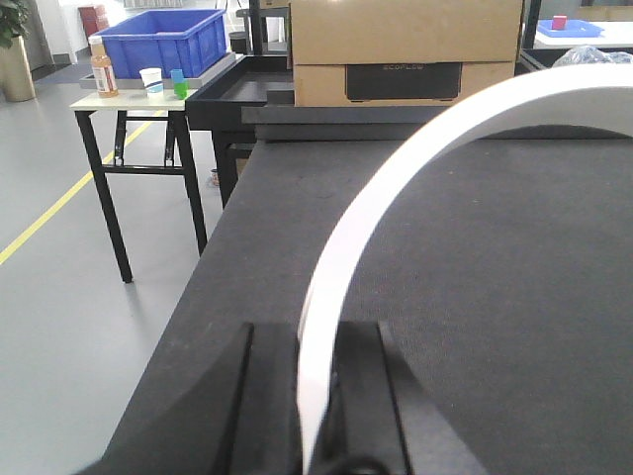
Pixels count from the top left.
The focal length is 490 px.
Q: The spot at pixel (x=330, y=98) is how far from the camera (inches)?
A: ~42.9 inches
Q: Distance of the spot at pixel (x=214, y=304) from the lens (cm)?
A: ~63.2 centimetres
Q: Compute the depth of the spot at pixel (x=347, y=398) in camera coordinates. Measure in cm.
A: ~8.0 centimetres
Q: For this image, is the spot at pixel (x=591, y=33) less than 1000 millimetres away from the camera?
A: no
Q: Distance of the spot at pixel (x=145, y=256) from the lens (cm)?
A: ~217.0 centimetres
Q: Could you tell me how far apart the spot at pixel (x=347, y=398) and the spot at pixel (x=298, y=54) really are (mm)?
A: ~1041 millimetres
